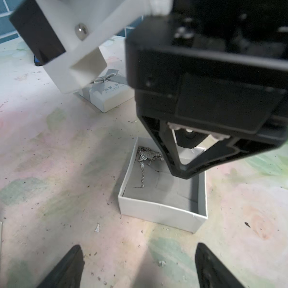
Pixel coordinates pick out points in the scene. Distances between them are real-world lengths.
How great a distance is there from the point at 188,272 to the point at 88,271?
7.8 centimetres

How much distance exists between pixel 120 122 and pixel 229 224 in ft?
0.573

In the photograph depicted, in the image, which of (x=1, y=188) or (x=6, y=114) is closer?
(x=1, y=188)

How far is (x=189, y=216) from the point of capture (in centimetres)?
12.6

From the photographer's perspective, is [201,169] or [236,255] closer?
[201,169]

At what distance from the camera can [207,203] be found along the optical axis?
160mm

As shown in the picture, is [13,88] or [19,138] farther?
[13,88]

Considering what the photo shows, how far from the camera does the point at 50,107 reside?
25.6 cm

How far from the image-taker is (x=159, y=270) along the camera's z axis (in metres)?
0.121

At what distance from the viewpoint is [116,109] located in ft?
0.839

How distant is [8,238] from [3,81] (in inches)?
11.83

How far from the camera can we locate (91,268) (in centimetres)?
12.0

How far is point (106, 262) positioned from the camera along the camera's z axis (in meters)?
0.122

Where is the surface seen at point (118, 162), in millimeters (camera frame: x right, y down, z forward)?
(-31, 21, 189)

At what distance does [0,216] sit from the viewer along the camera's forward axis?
143 millimetres

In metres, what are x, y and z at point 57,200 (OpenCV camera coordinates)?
(-0.086, 0.053, 0.155)

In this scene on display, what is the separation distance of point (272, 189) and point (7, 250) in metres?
0.258
